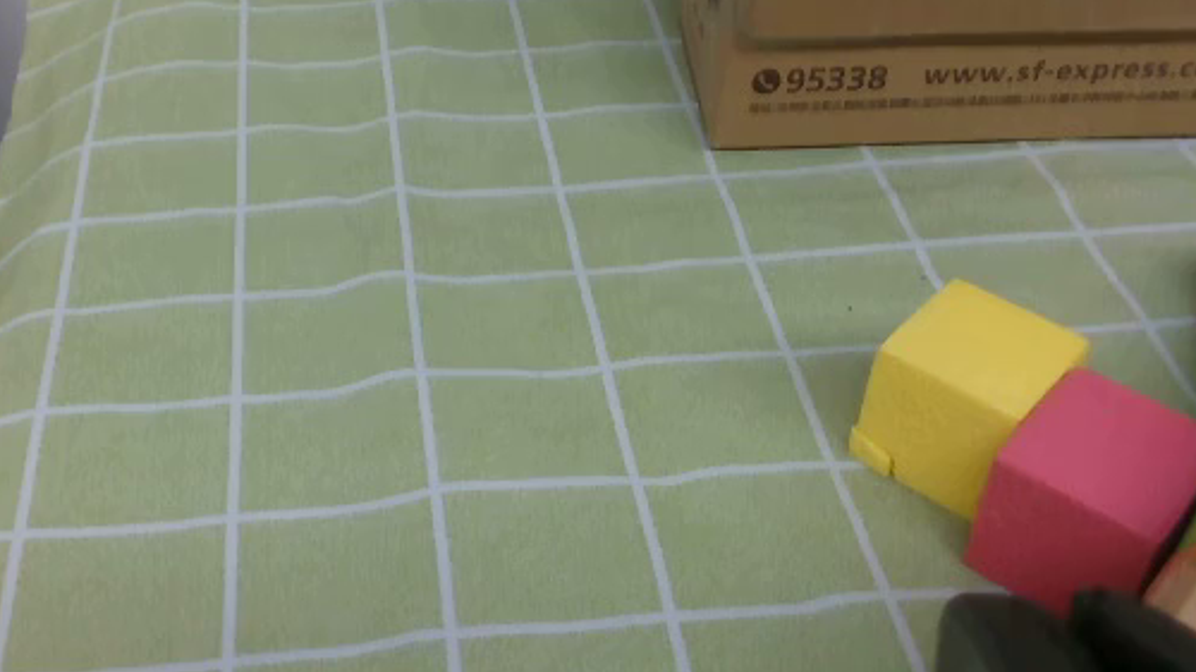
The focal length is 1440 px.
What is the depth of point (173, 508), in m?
0.338
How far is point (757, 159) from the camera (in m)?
0.445
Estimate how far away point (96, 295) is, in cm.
39.7
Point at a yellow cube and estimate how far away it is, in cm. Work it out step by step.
Pixel: (972, 362)
Endpoints: (894, 476), (1016, 307)
Span in pixels = √((1016 - 894)² + (476 - 307)²) = 208 px
Actual span ≈ 4.8 cm
Depth = focal length × actual span / span in pixels = 1440 × 4.8 / 208 = 33.2 cm
